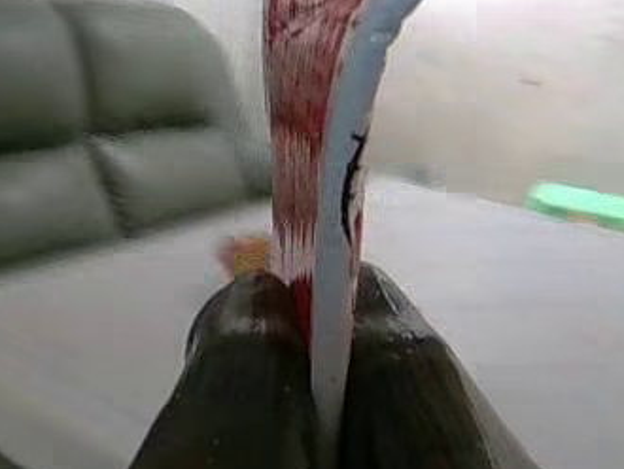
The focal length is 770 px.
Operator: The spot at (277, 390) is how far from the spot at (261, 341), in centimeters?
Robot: The distance is about 0.6 cm.
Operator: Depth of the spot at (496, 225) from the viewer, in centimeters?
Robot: It's roughly 95.2 cm from the lens.
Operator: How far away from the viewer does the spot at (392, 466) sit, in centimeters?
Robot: The camera is 6.3 cm from the spot at (392, 466).
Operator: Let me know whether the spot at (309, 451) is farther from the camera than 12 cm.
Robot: no
